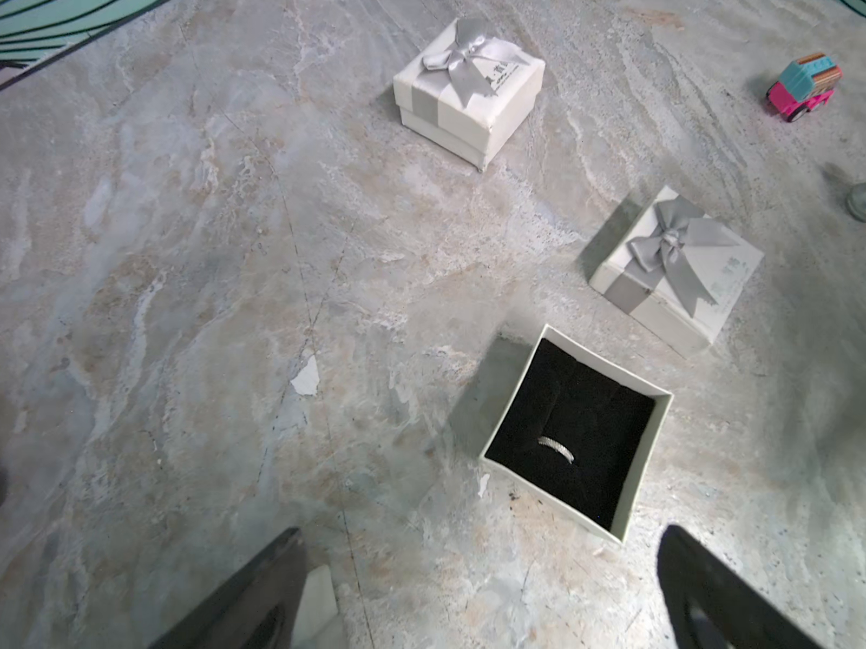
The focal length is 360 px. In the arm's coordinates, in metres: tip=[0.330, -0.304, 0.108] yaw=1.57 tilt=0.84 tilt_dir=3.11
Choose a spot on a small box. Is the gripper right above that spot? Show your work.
Small box: at (722, 264)
Where the gripper would land: (476, 509)
Offset right in the image ≈ 0.144 m
Offset up in the image ≈ 0.123 m
Image right, in the arm's axes = (cos(yaw), sin(yaw)) = (cos(1.57), sin(1.57)) = (0.001, 1.000)
Image up, in the arm's axes = (-sin(yaw), cos(yaw)) = (-1.000, 0.001)
Move = offset right · image right + offset up · image up = 0.144 · (0.001, 1.000) + 0.123 · (-1.000, 0.001) = (-0.123, 0.144) m
Target = tip + move = (0.330, -0.304) + (-0.123, 0.144) = (0.207, -0.160) m
Distance to move = √((-0.123)² + 0.144²) = 0.189 m
Lined up (within 0.02 m)? 0.189 ≥ 0.02, so no
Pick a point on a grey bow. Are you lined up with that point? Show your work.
Grey bow: at (682, 228)
Where the gripper would land: (476, 509)
Offset right in the image ≈ 0.124 m
Offset up in the image ≈ 0.146 m
Image right, in the arm's axes = (cos(yaw), sin(yaw)) = (cos(1.57), sin(1.57)) = (0.001, 1.000)
Image up, in the arm's axes = (-sin(yaw), cos(yaw)) = (-1.000, 0.001)
Move = offset right · image right + offset up · image up = 0.124 · (0.001, 1.000) + 0.146 · (-1.000, 0.001) = (-0.146, 0.124) m
Target = tip + move = (0.330, -0.304) + (-0.146, 0.124) = (0.184, -0.180) m
Distance to move = √((-0.146)² + 0.124²) = 0.192 m
Lined up (within 0.02 m)? 0.192 ≥ 0.02, so no
